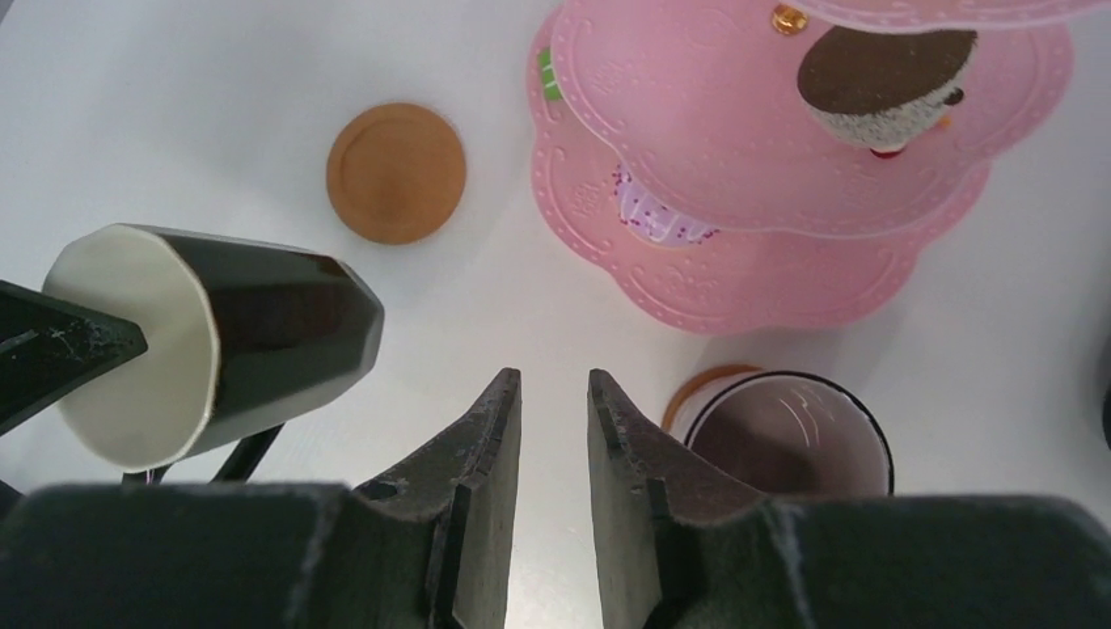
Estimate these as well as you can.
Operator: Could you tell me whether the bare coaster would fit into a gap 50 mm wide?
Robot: no
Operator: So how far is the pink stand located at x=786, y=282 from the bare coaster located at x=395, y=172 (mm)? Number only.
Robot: 246
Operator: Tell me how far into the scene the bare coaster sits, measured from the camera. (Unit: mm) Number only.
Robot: 353
